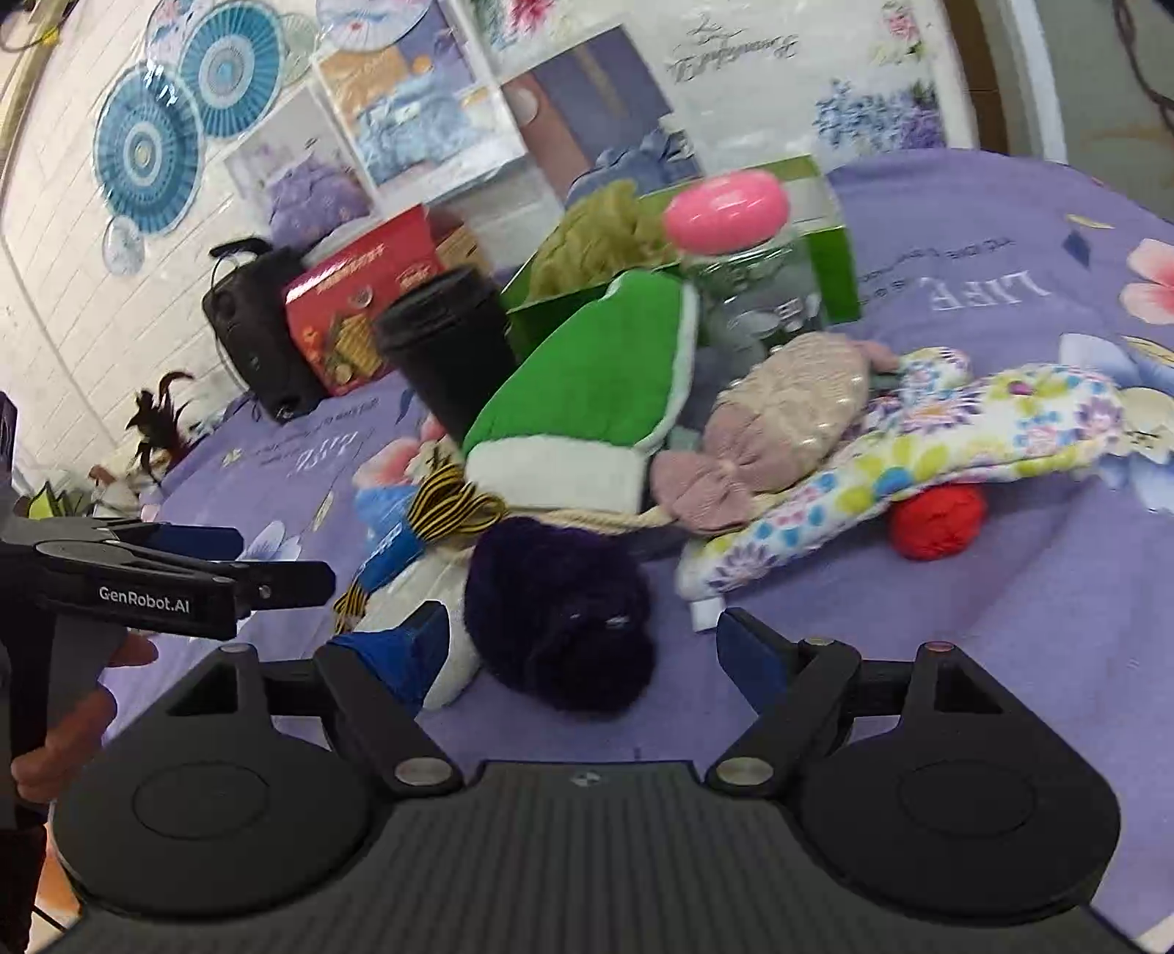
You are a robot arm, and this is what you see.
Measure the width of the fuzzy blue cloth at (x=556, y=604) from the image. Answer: The fuzzy blue cloth at (x=556, y=604): about 2.8 in.
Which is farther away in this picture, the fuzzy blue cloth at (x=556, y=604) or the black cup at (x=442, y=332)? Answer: That's the black cup.
